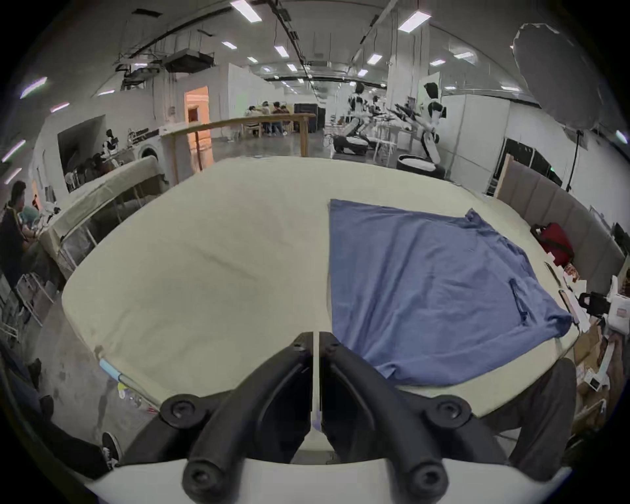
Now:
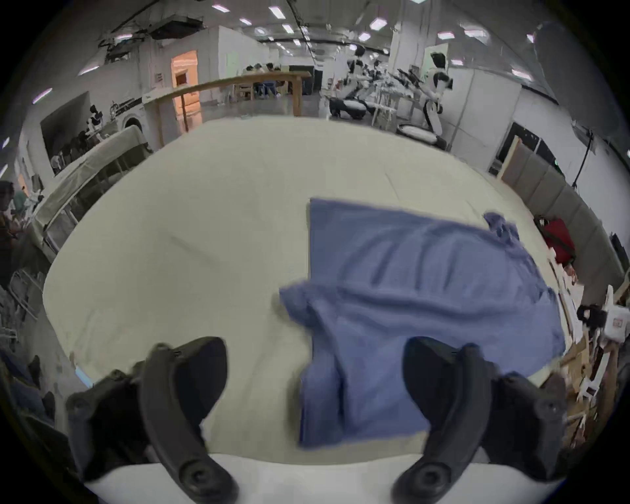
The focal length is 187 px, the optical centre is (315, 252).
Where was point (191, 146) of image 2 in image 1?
[213, 179]
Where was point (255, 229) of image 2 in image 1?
[281, 248]
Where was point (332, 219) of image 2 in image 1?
[342, 240]
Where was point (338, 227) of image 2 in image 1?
[347, 246]
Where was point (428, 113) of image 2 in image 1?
[425, 144]
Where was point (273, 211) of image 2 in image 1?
[295, 235]
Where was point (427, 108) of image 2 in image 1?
[424, 138]
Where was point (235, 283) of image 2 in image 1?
[268, 286]
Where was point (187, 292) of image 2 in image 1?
[226, 293]
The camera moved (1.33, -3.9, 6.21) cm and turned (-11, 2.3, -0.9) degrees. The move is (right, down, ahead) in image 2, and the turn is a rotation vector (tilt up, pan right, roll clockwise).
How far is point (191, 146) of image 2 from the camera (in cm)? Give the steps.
Same point in image 1: (213, 179)
Lens distortion: too large to triangulate
Depth: about 52.8 cm
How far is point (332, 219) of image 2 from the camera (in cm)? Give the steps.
Same point in image 1: (342, 240)
Lens distortion: small
With the camera's turn undone = (342, 240) rotated by (11, -2.3, 0.9) degrees = (336, 204)
Parallax in y = 204 - 219 = -15 px
Pixels from centre = 204 - 252 = -48 px
Depth = (focal length * move down - pixels from centre * move ahead) / parallax = (187 * (-3.9) - (-48) * 6.21) / (-15) = (-729.3 - (-298.08)) / (-15) = -431.22 / (-15) = 28.7 cm
